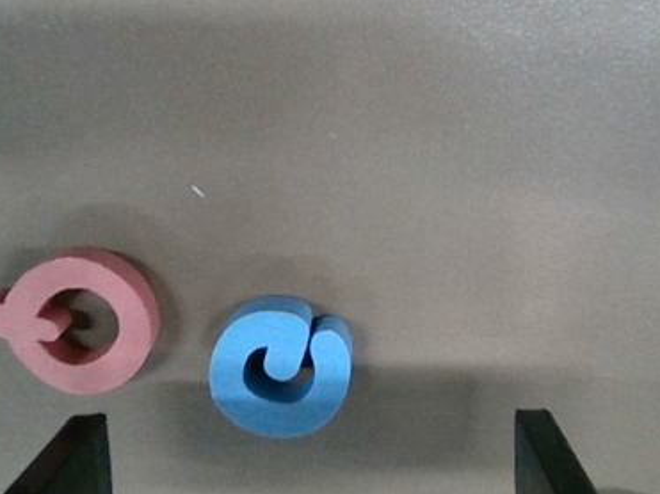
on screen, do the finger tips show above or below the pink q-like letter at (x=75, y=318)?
The finger tips appear below the pink q-like letter at (x=75, y=318) in the camera image.
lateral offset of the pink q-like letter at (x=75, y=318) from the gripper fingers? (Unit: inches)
Probably 2.1 inches left.
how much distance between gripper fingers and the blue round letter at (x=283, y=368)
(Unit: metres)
0.023 metres.
